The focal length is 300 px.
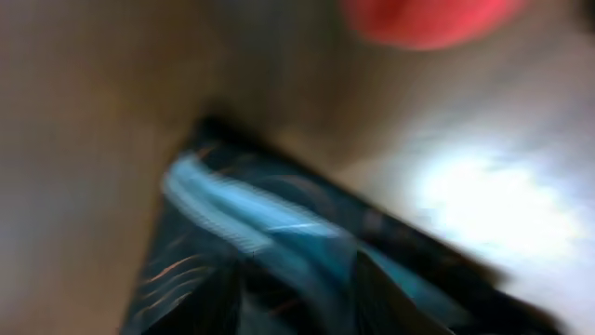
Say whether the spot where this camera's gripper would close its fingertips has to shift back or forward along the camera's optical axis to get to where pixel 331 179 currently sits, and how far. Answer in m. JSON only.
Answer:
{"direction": "forward", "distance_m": 0.030}

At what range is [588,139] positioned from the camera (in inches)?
3.72

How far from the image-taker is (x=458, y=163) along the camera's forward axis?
0.356 feet

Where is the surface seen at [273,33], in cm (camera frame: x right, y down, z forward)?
(-0.7, -4.7, 10.7)

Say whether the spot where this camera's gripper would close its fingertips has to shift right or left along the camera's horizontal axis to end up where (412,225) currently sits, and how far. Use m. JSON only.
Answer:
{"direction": "right", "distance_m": 0.049}

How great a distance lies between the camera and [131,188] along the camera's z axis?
16.0 centimetres

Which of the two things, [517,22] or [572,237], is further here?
[572,237]

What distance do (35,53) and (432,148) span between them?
179 mm

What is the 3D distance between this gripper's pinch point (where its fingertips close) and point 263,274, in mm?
54

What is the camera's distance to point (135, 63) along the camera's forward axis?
0.13m

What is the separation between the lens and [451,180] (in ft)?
0.37

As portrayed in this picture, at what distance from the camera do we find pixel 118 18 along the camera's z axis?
120 millimetres

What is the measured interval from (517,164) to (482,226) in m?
0.03

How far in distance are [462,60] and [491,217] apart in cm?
6.0

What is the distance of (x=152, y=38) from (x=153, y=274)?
0.14 meters

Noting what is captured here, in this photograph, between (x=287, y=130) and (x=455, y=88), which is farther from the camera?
(x=287, y=130)

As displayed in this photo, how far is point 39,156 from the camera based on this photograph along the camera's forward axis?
0.17m

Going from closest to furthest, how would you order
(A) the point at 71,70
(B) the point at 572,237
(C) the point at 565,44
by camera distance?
(C) the point at 565,44 → (B) the point at 572,237 → (A) the point at 71,70

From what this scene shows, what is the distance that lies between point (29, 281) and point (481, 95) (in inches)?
12.76

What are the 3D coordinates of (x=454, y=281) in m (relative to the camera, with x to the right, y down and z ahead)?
(0.067, 0.049, 0.126)

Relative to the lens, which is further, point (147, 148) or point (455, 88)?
point (147, 148)

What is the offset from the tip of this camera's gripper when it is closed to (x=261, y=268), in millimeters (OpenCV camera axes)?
(-16, 14, 49)

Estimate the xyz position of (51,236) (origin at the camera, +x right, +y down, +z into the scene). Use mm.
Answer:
(-164, 48, 201)

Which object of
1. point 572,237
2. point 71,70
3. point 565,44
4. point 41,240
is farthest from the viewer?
point 41,240

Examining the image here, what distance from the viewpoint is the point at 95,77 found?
13.6cm

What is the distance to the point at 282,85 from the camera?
0.11 m

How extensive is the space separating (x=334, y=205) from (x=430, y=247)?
4.4 cm
